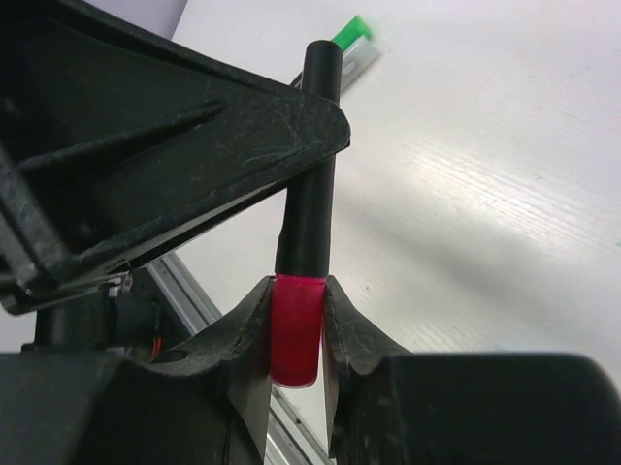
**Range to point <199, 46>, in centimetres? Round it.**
Around 52 centimetres

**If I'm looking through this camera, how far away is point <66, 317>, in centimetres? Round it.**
Around 37 centimetres

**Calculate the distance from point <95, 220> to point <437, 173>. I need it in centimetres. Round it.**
Around 25 centimetres

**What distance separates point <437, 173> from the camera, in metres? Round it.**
Around 0.29 metres

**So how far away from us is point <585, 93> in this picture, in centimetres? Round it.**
Around 24 centimetres

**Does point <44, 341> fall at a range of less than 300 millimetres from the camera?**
No

